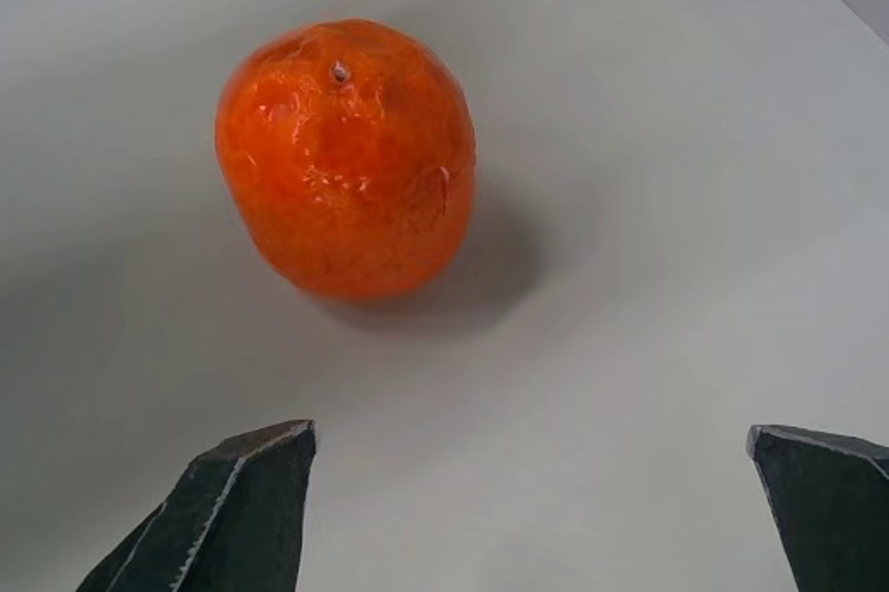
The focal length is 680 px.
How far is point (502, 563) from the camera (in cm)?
18.0
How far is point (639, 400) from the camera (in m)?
0.206
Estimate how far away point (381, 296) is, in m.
0.185
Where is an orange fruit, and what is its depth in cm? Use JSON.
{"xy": [348, 156], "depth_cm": 15.4}
